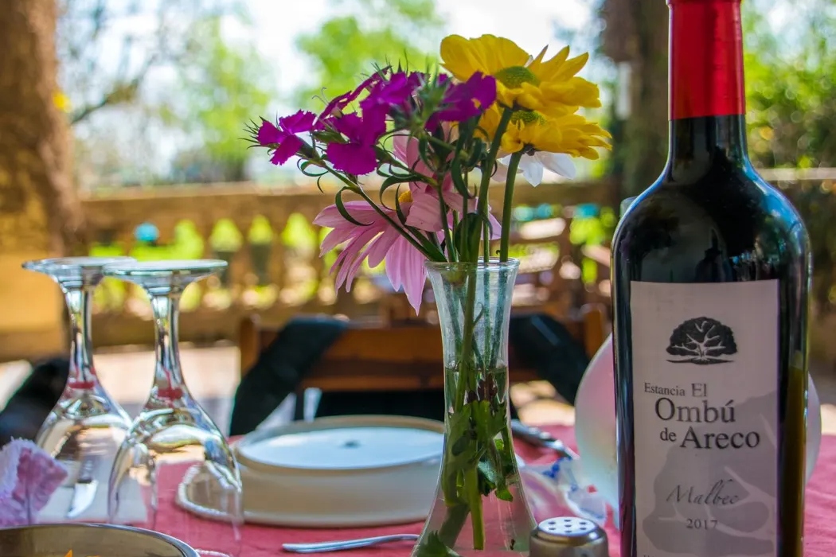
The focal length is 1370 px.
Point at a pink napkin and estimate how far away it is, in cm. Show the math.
Position in the image: (562, 492)
Edges: (520, 473), (607, 512)
Size in pixels = √((607 - 520)² + (512 - 473)²) = 95 px
True size ≈ 6.7 cm
Depth = focal length · true size / size in pixels = 1370 · 6.7 / 95 = 96.6 cm
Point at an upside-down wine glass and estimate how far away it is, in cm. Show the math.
Position in the image: (81, 403)
Edges: (79, 257), (83, 520)
Size in pixels = √((83 - 79)² + (520 - 257)²) = 263 px
True size ≈ 17.9 cm
Depth = focal length · true size / size in pixels = 1370 · 17.9 / 263 = 93.2 cm
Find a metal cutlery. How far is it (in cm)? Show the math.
Position in the image: (347, 543)
Edges: (283, 549), (417, 537)
Size in pixels = √((417 - 283)² + (549 - 537)²) = 135 px
True size ≈ 8.5 cm
Depth = focal length · true size / size in pixels = 1370 · 8.5 / 135 = 86.3 cm
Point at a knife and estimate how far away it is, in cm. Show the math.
Position in the image: (541, 439)
Edges: (511, 424), (577, 456)
Size in pixels = √((577 - 511)² + (456 - 424)²) = 73 px
True size ≈ 5.9 cm
Depth = focal length · true size / size in pixels = 1370 · 5.9 / 73 = 110.7 cm
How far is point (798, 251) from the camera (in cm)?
72.5
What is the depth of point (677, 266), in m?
0.718
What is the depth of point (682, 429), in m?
0.715
